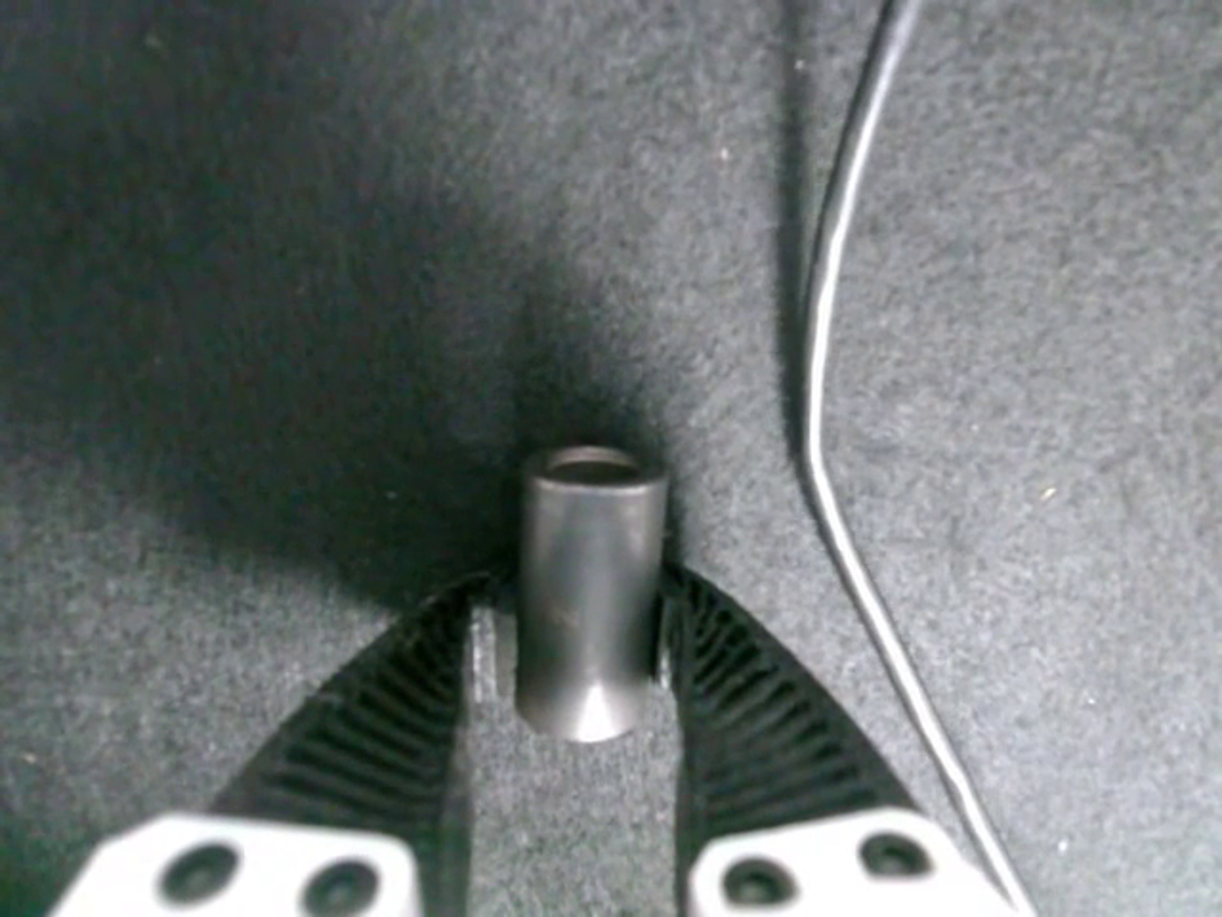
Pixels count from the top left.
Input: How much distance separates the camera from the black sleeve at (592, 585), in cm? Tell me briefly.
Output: Looking through the camera, the black sleeve at (592, 585) is about 10.6 cm away.
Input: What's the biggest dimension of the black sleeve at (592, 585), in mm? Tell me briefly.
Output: The estimate for the length of the black sleeve at (592, 585) is 38 mm.
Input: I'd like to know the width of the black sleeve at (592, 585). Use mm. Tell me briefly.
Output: The span of the black sleeve at (592, 585) from edge to edge is 18 mm.
